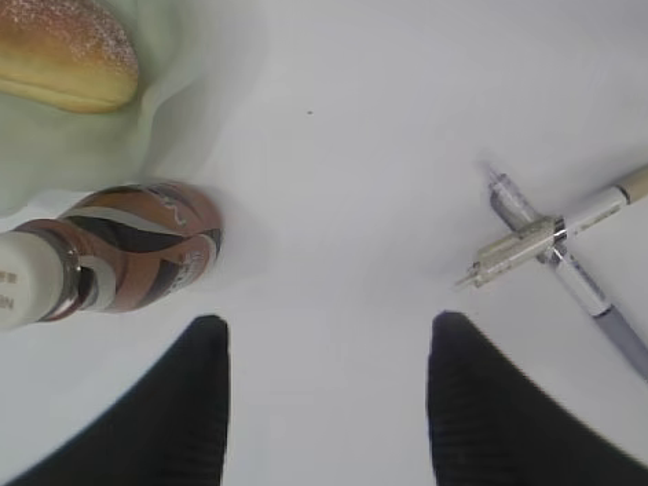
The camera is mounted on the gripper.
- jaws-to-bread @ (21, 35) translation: Left by 14.4 cm / up by 2.2 cm / forward by 22.8 cm.
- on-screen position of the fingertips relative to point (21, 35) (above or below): Below.
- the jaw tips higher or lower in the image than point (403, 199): Lower.
